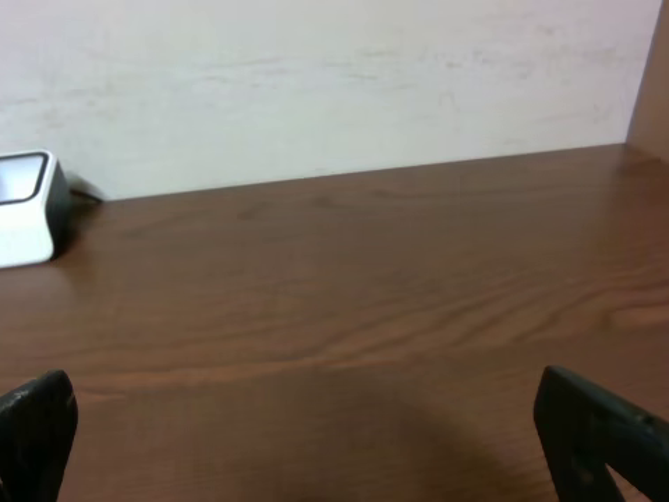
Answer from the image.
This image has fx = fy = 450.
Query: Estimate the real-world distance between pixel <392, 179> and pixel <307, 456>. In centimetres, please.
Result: 39.9 cm or so.
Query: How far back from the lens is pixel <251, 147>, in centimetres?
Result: It's roughly 56.6 cm from the lens.
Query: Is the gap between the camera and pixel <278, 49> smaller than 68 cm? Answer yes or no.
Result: yes
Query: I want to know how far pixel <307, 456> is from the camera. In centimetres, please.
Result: About 26.3 cm from the camera.
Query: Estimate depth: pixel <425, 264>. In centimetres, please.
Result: Estimated at 42.6 cm.
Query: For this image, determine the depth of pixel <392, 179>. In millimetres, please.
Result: I'd estimate 589 mm.
